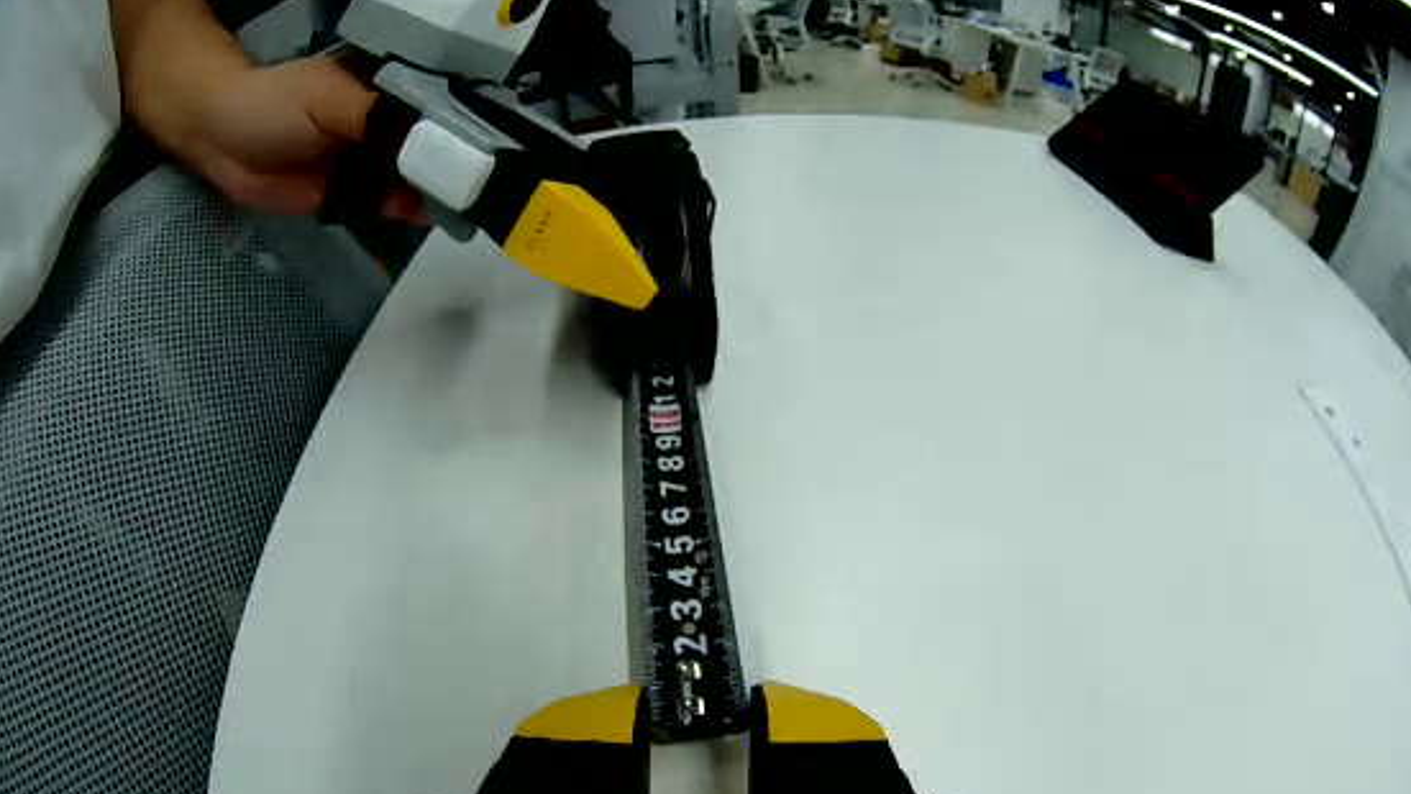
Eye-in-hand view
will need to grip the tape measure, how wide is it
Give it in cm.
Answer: 2.4 centimeters.
